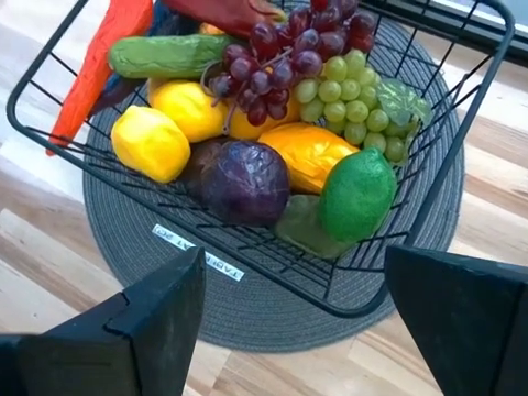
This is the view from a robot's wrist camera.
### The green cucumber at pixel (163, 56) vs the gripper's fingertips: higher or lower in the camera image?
higher

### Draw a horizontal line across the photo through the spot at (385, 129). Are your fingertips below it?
yes

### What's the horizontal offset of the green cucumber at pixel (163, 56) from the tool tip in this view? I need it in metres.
left by 0.088

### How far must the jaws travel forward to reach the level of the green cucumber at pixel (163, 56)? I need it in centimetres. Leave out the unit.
19.7

